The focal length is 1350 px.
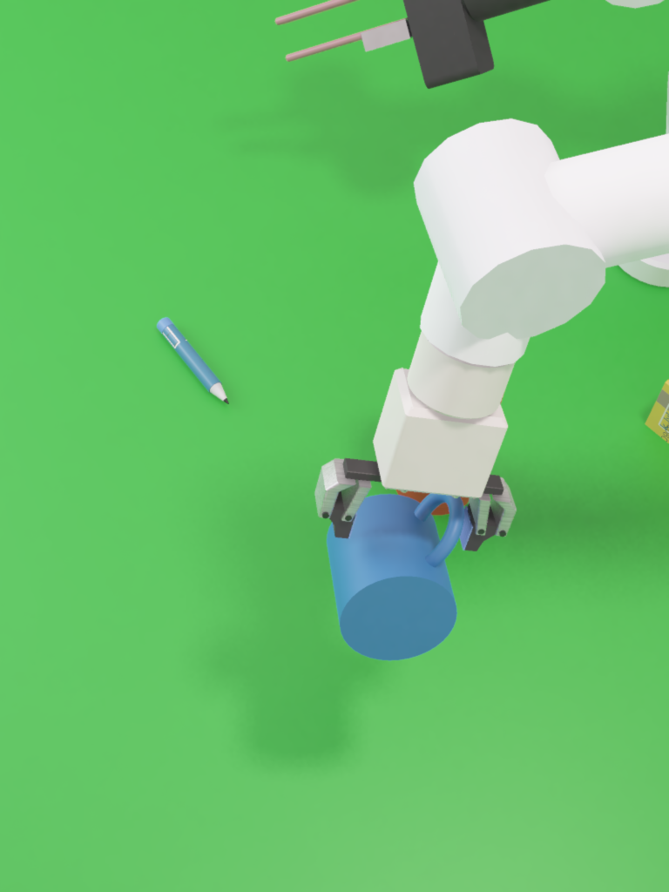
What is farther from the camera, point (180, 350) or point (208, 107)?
point (208, 107)

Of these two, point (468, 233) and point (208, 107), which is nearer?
point (468, 233)

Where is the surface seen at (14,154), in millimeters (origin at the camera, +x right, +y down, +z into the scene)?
(-331, -302, 1399)

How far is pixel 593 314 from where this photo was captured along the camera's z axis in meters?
1.34

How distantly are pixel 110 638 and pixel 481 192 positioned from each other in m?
0.57

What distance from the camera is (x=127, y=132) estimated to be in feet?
4.67

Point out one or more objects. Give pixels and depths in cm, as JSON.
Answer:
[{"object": "mug", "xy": [395, 576], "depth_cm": 86.1}]

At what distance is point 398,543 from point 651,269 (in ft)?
1.90

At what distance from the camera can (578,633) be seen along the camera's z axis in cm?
115.9

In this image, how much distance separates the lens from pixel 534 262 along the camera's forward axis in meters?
0.71

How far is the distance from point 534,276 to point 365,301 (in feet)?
2.00

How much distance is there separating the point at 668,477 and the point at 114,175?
0.63 meters

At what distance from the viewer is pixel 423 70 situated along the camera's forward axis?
1.17 metres

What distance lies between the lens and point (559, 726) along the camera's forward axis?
43.90 inches

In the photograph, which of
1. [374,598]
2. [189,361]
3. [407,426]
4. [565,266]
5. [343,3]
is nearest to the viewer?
[565,266]

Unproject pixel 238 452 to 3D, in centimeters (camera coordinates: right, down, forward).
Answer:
(-8.8, 0.6, 123.1)

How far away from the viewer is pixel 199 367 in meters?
1.26

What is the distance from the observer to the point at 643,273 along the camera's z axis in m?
1.35
